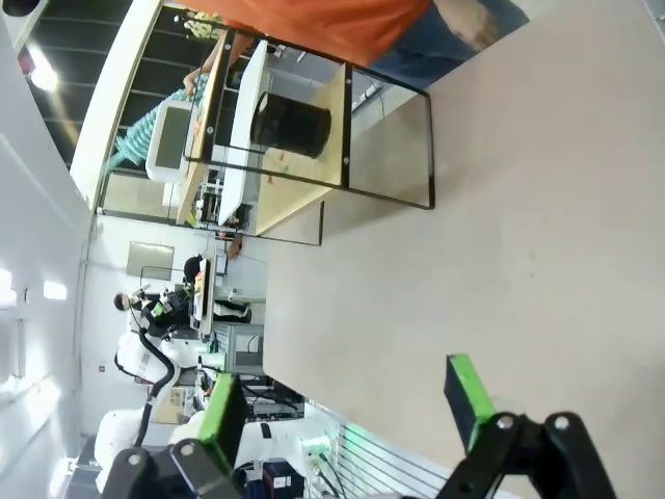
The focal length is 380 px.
- please estimate depth for the spot at pixel <463, 340>
Give it in centimetres. Reply in plain English.
- I'd estimate 46.6 centimetres.
- please estimate depth for the spot at pixel <79, 308>
Give it in centimetres. Reply in plain English.
- I'd estimate 457.1 centimetres.
- please estimate depth for the spot at pixel <67, 146>
Give it in centimetres. Reply in plain English.
- I'd estimate 415.2 centimetres.
